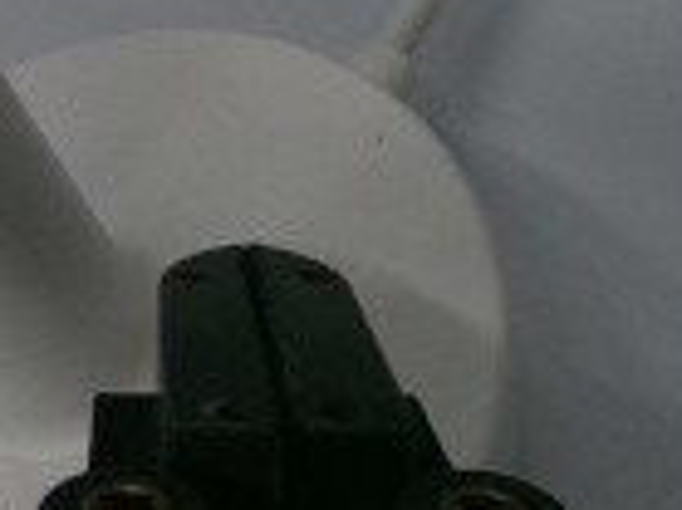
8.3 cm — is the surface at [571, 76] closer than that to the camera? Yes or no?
no
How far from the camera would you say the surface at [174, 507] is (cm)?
About 6.7 cm from the camera.
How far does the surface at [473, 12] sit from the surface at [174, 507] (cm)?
12.8 cm
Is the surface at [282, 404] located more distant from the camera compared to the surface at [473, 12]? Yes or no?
no
